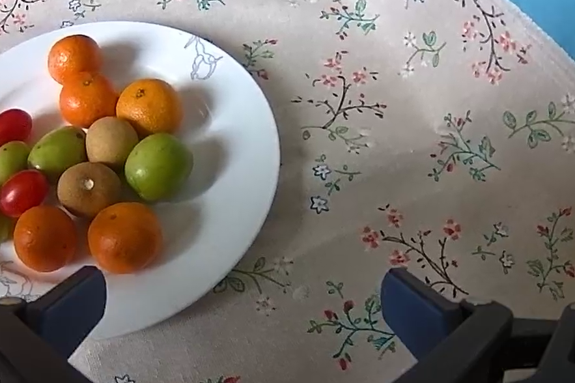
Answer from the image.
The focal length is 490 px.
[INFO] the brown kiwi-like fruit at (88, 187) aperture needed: 3 cm
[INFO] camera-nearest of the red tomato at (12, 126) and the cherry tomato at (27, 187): the cherry tomato
